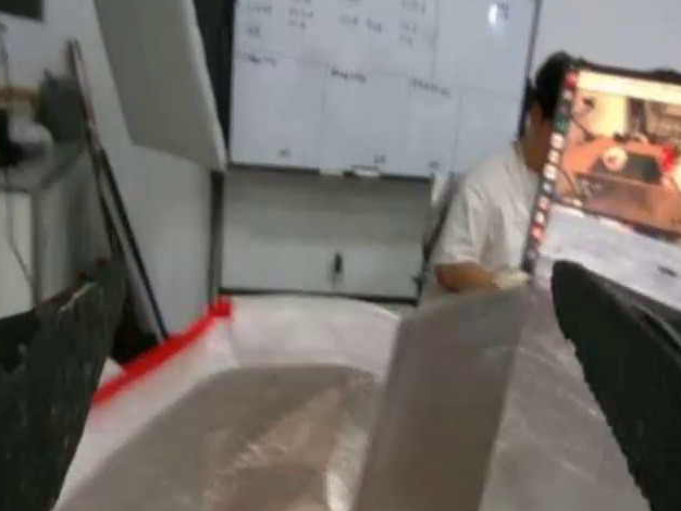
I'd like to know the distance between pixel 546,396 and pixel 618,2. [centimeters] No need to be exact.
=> 329 cm
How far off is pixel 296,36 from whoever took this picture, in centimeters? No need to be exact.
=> 265 cm
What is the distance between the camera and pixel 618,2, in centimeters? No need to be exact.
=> 308 cm
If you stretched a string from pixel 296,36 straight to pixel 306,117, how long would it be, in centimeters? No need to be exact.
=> 30 cm
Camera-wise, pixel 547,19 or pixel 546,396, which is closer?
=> pixel 546,396
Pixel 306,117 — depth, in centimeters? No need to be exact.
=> 275 cm
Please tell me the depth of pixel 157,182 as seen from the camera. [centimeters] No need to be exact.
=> 288 cm
